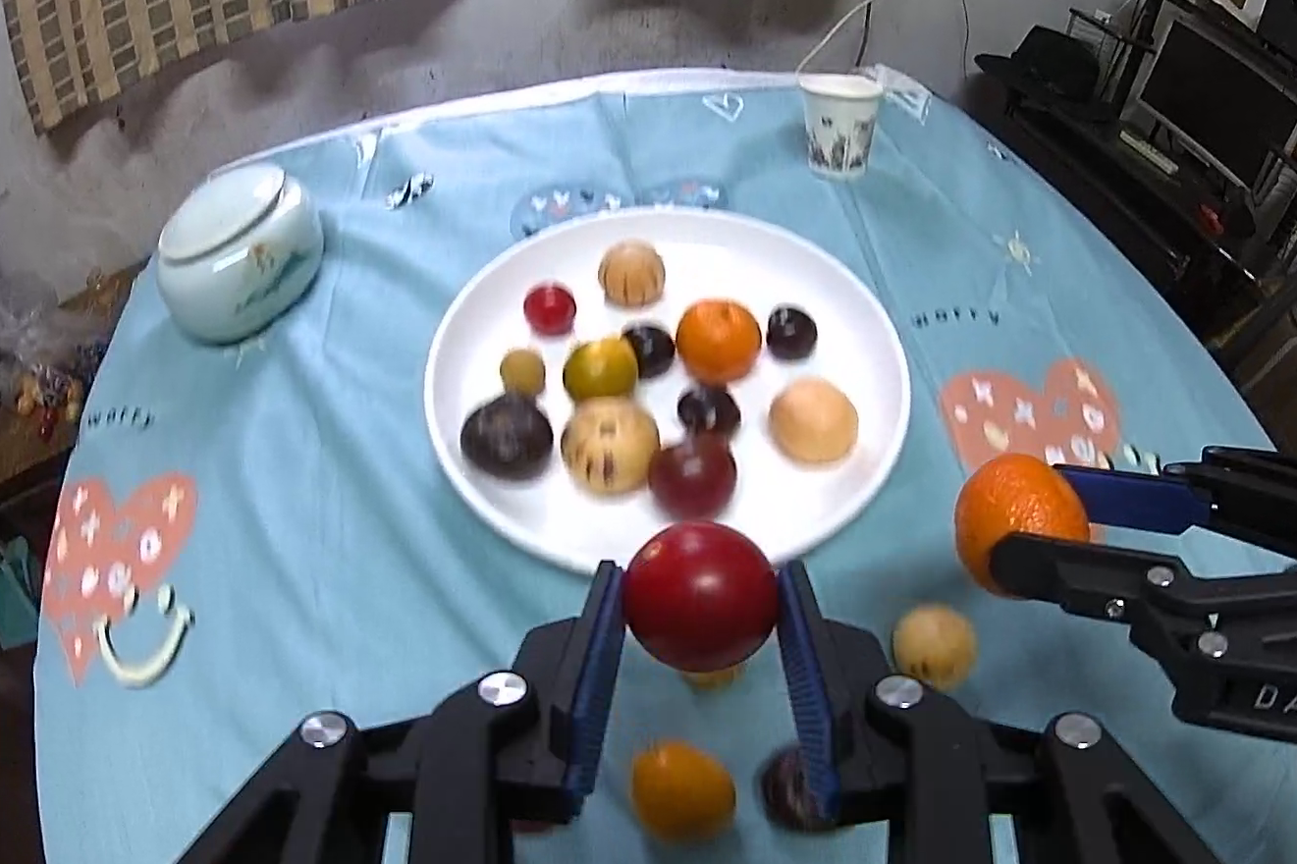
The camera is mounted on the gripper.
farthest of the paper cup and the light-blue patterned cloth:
the paper cup
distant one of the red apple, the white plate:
the white plate
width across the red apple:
3.0 cm
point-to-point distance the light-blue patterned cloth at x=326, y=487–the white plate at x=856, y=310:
31.2 cm
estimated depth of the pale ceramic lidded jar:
29.3 cm
